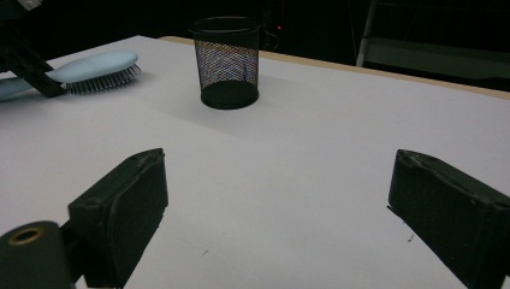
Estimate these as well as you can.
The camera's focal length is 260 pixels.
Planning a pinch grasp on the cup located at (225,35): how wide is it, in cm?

7.5

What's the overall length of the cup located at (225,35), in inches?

4.6

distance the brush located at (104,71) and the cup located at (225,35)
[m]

0.214

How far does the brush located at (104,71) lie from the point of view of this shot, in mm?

385

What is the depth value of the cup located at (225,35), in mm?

288

